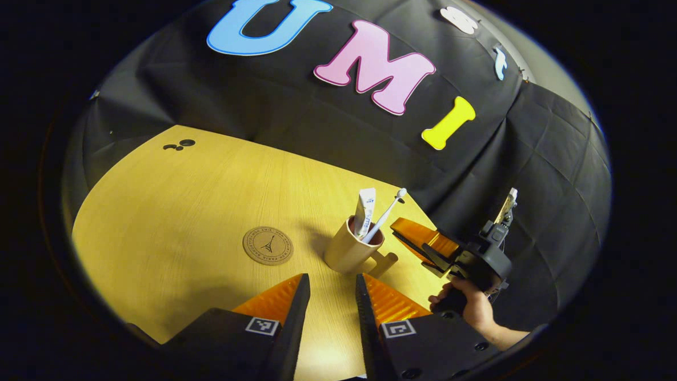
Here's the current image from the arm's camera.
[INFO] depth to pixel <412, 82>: 49.4 centimeters
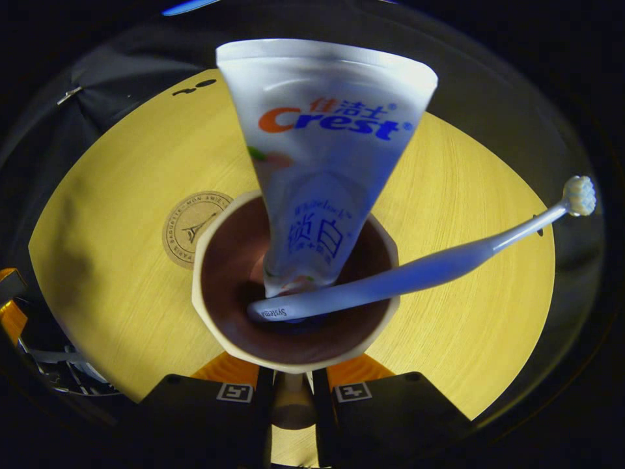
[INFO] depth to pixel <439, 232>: 20.9 centimeters
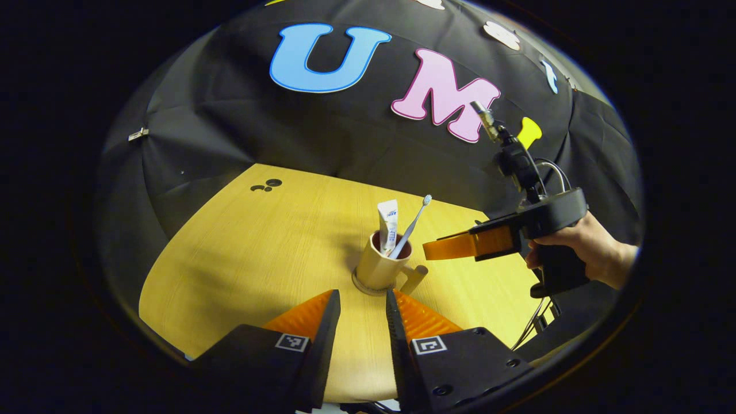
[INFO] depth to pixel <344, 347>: 19.7 centimeters
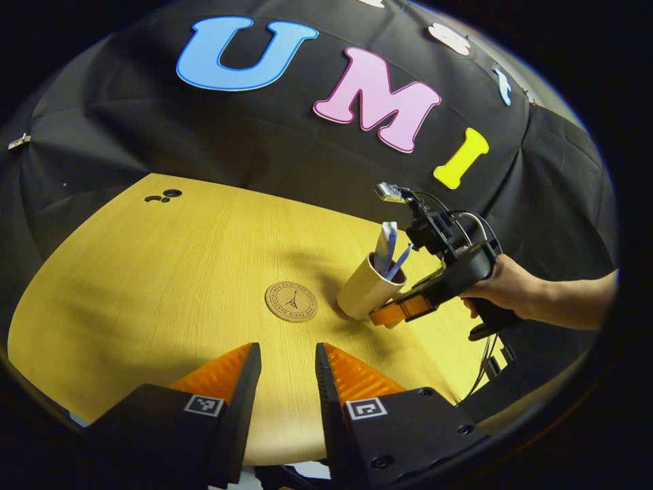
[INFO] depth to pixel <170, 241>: 31.8 centimeters
